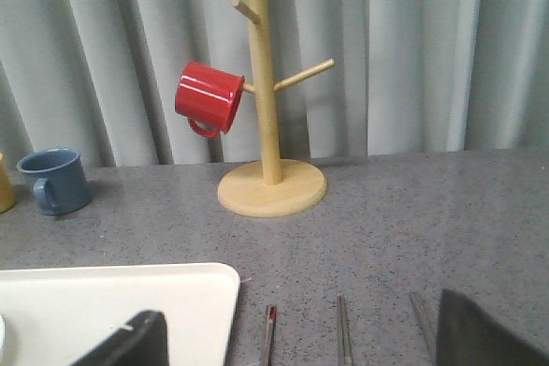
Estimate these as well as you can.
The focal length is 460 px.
* **the tray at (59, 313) ahead of fingertips along the tool axis (cm):** 28
* **the tray L-R distance from jaws (cm):** left by 23
